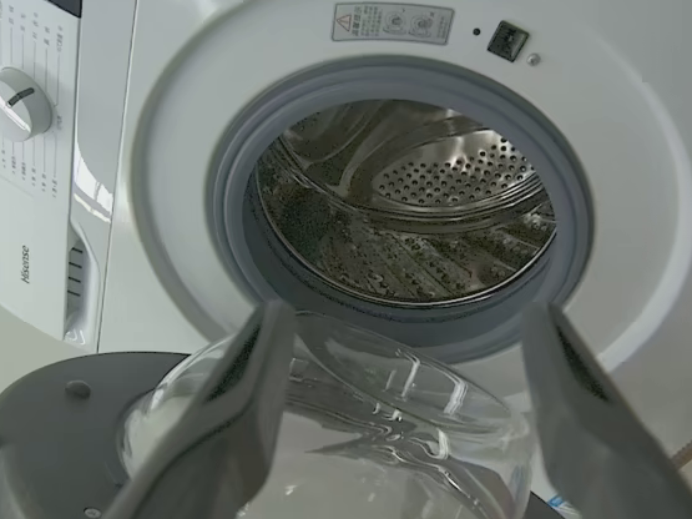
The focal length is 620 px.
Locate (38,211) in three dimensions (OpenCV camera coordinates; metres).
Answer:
(-0.293, -0.045, 0.613)

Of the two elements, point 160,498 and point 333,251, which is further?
point 333,251

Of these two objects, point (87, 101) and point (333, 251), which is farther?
point (333, 251)

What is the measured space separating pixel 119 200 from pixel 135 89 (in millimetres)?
119

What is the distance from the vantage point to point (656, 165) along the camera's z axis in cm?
45.9

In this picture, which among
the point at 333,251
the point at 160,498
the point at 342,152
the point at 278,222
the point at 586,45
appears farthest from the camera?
the point at 342,152

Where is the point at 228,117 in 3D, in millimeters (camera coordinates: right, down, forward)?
(-93, -112, 503)

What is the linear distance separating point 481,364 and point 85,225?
1.346ft

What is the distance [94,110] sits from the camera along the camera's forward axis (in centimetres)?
51.3

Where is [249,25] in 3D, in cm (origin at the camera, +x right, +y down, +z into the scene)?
(-6.7, -16.4, 44.7)

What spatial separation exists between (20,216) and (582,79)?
528 millimetres

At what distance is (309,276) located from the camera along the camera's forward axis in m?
0.698

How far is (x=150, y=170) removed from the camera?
0.551m

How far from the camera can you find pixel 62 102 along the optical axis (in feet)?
1.696

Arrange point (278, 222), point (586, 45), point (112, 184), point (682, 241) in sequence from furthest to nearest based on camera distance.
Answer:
1. point (278, 222)
2. point (112, 184)
3. point (682, 241)
4. point (586, 45)

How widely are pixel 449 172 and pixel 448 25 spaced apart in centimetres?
50.5

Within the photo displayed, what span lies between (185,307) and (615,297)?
426mm

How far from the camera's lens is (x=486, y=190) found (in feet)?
3.073

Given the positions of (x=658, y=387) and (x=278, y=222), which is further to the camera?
(x=278, y=222)

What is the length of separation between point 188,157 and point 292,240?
0.656 ft

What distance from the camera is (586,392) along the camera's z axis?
0.089 metres

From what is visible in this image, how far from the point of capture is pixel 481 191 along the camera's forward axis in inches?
36.99

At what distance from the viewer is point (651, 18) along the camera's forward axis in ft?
1.235
